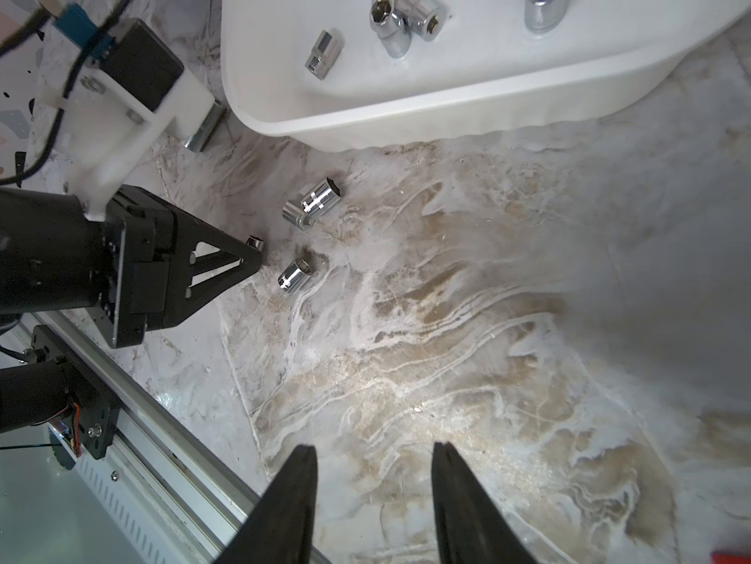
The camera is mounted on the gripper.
- How far sideways must you move the gripper to be aligned with the chrome socket seen at <295, 275>?
- 5.9 cm left.
- I'd like the distance from the camera to the chrome socket seen at <295, 275>.
- 22.9 cm.
